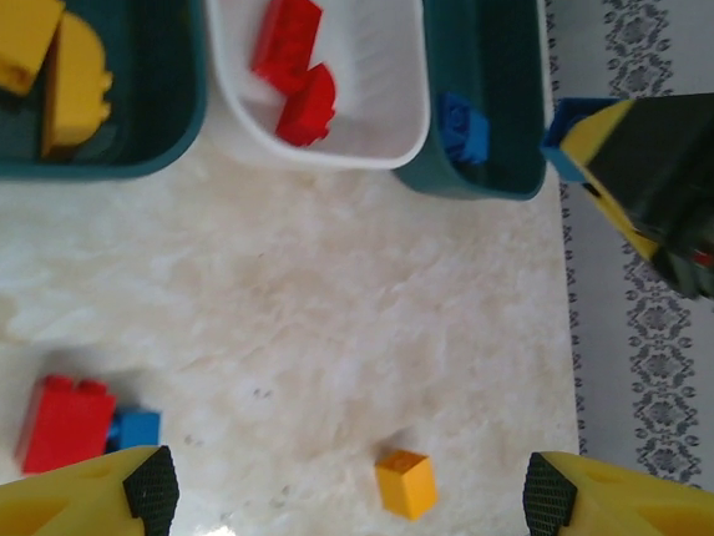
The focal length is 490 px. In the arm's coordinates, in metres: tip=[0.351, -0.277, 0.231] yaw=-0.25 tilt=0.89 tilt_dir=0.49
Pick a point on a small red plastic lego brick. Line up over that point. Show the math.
Small red plastic lego brick: at (287, 38)
Spot straight below the gripper: (88, 394)
Error right in the image: about 0.106 m
Error up in the image: about 0.224 m
Image right, in the arm's axes = (cos(yaw), sin(yaw)) = (cos(-0.25), sin(-0.25)) = (0.969, -0.247)
Image up, in the arm's axes = (-sin(yaw), cos(yaw)) = (0.247, 0.969)
Move = error right * image right + error up * image up = 0.106 * (0.969, -0.247) + 0.224 * (0.247, 0.969) = (0.158, 0.191) m
New position = tip + move = (0.351, -0.277) + (0.158, 0.191) = (0.509, -0.086) m
Distance to move = sqrt(0.158^2 + 0.191^2) = 0.248 m
Lined up to begin with (within 0.02 m)? 0.248 >= 0.02, so no
